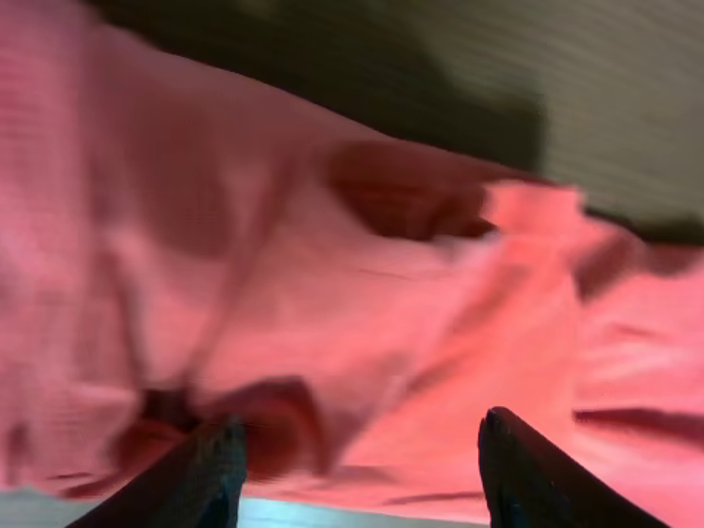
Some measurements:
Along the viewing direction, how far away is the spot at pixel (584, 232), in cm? 18.3 centimetres
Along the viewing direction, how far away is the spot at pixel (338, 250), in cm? 13.0 centimetres
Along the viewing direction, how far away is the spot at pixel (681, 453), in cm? 23.1 centimetres
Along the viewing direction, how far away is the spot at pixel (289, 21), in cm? 14.3 centimetres
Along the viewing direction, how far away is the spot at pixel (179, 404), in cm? 15.4 centimetres
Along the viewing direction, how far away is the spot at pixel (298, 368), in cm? 15.3 centimetres
